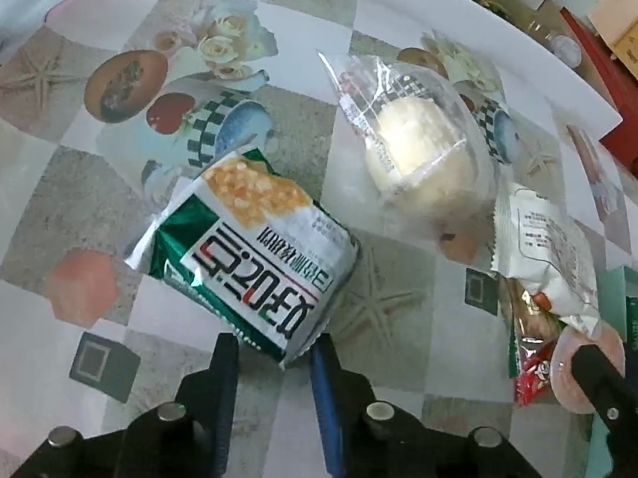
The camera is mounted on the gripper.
Suppose a light puff of air blows the white packet at <540, 248> slightly toward the camera's left. Do the white packet at <540, 248> and the green snack packet at <241, 239> end up closer together or further apart? Answer: Closer together
If the gripper were lined up over the white packet at <540, 248> but meant to reach the green snack packet at <241, 239>, which way should it shift in the image, left or right? Answer: Left
